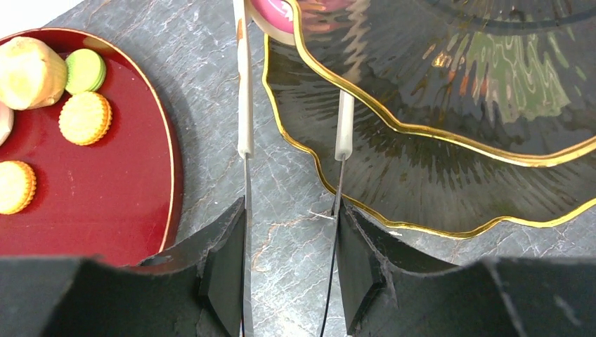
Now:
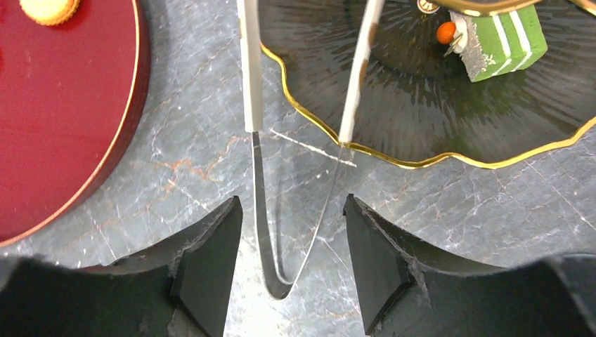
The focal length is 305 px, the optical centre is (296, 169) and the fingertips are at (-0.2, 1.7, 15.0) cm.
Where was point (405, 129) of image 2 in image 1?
[447, 197]
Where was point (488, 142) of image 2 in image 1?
[538, 199]
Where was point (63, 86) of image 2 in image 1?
[104, 199]
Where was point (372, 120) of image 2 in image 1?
[410, 196]
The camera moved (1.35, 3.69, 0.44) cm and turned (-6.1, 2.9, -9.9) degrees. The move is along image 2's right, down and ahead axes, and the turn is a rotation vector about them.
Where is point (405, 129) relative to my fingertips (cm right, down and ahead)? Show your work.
Same point in image 1: (447, 197)
Lens distortion: small
Without the rotation = (447, 197) rotated by (6.1, -2.9, 9.9) degrees = (423, 188)
Shift in y = 188 - 129 = 59 px
Pixels from centre = 188 - 169 = 19 px
Depth = (focal length · move down - pixels from centre · move ahead) / shift = (305 · 3.69 - 19 · 0.44) / 59 = (1125.45 - 8.36) / 59 = 1117.09 / 59 = 18.9 cm
Right of the camera = (x - centre x) · depth / focal length = (405 - 296) · 18.9 / 305 = 6.8 cm
Down from the camera = (y - centre y) · depth / focal length = (129 - 169) · 18.9 / 305 = -2.5 cm
From the fingertips = (right, down, depth) - fingertips = (6.8, -2.5, 18.9) - (-0.2, 1.7, 15.0) = (7.0, -4.2, 3.9) cm
Between the fingers? no
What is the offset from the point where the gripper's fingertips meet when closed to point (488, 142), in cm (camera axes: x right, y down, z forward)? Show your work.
Same point in image 1: (538, 199)
Lens distortion: small
Without the rotation = (538, 199) rotated by (6.1, -2.9, 9.9) degrees = (506, 204)
Shift in y = 204 - 142 = 62 px
Pixels from centre = 204 - 169 = 35 px
Depth = (focal length · move down - pixels from centre · move ahead) / shift = (305 · 3.69 - 35 · 0.44) / 62 = (1125.45 - 15.4) / 62 = 1110.05 / 62 = 17.9 cm
Right of the camera = (x - centre x) · depth / focal length = (488 - 296) · 17.9 / 305 = 11.3 cm
Down from the camera = (y - centre y) · depth / focal length = (142 - 169) · 17.9 / 305 = -1.6 cm
From the fingertips = (right, down, depth) - fingertips = (11.3, -1.6, 17.9) - (-0.2, 1.7, 15.0) = (11.5, -3.3, 2.9) cm
Between the fingers? no
